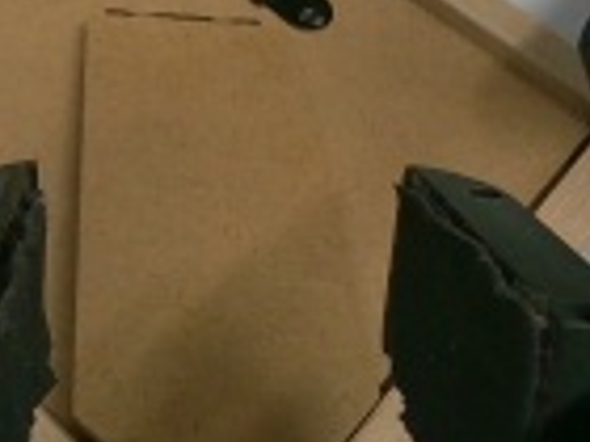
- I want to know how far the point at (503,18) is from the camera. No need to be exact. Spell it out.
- Seventeen centimetres
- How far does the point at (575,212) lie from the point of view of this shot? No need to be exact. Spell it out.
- Fifteen centimetres
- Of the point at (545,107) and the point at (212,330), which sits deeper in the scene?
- The point at (545,107)
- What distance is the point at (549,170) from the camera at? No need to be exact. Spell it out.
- Sixteen centimetres
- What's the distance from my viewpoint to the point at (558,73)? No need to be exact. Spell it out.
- Seventeen centimetres
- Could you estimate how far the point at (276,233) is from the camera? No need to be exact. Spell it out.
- Fourteen centimetres
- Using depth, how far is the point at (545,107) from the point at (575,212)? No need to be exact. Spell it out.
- Two centimetres
